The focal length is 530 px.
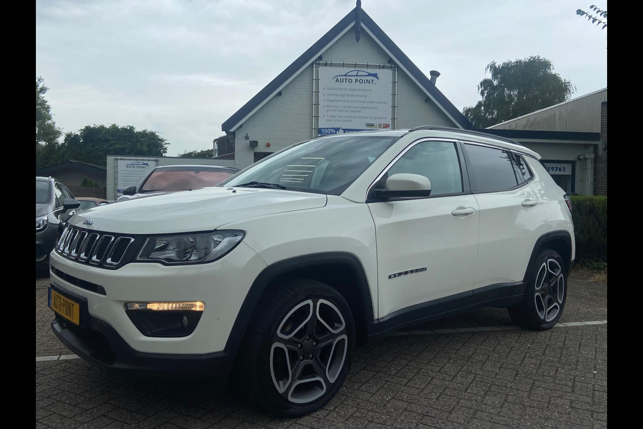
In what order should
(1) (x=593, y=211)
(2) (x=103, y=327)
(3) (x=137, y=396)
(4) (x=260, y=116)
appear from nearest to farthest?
(2) (x=103, y=327) → (3) (x=137, y=396) → (1) (x=593, y=211) → (4) (x=260, y=116)

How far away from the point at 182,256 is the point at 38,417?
1.34m

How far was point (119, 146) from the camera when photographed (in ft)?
218

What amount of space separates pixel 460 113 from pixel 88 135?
6115 centimetres

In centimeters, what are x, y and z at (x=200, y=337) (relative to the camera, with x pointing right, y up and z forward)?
(-60, -61, 261)

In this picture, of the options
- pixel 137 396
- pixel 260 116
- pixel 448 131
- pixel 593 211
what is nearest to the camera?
pixel 137 396

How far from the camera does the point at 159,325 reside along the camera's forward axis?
2.62 meters

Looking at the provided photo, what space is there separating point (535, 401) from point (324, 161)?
84.3 inches

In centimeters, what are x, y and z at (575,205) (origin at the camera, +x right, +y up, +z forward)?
(438, 16, 908)

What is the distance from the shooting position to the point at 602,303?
21.3 ft

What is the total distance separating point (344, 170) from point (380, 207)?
0.42 meters

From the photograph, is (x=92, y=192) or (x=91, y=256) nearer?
(x=91, y=256)

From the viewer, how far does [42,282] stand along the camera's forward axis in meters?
7.01

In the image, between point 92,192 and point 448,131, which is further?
point 92,192

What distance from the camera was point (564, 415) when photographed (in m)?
3.13

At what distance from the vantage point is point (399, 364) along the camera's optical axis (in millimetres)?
3949

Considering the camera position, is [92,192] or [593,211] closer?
[593,211]

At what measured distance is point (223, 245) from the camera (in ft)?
8.73

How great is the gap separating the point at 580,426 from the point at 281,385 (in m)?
1.71

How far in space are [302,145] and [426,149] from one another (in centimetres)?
110

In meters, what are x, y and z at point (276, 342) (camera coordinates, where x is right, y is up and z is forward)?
(-0.24, -0.69, 2.82)

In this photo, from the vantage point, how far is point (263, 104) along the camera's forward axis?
17.5 m

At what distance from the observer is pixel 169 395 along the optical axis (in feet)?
10.6
